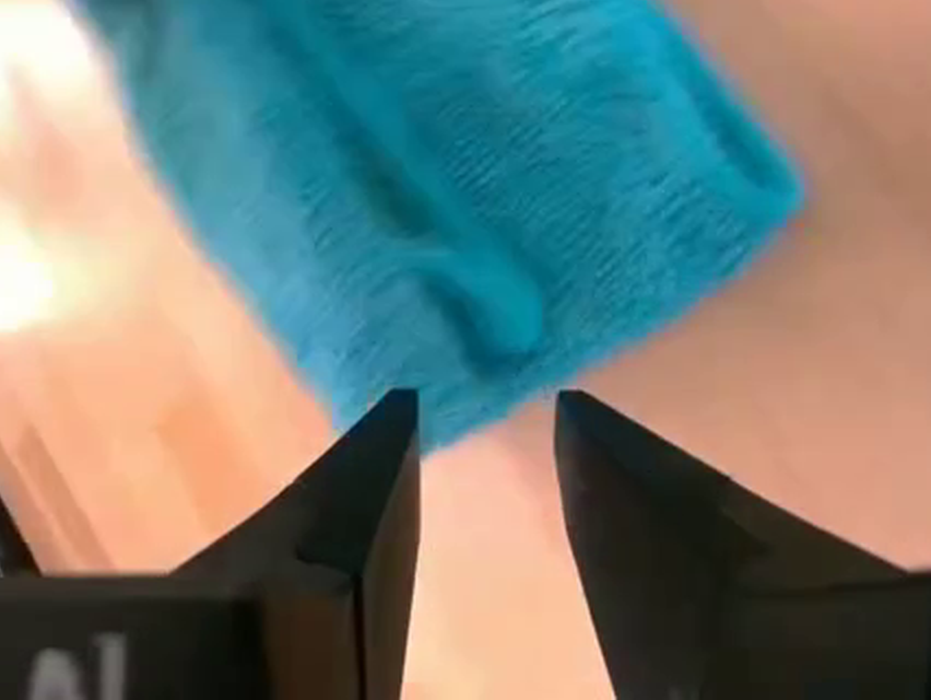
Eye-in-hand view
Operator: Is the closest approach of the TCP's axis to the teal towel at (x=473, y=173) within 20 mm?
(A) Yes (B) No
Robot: B
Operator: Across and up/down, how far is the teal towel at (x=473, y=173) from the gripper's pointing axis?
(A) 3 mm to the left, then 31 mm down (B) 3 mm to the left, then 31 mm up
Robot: B
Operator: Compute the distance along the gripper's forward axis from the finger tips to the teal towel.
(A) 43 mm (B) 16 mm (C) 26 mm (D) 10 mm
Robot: A
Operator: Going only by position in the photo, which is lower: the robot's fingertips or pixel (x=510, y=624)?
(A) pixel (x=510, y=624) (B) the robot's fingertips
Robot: A
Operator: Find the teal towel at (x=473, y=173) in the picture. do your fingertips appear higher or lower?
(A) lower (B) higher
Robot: A
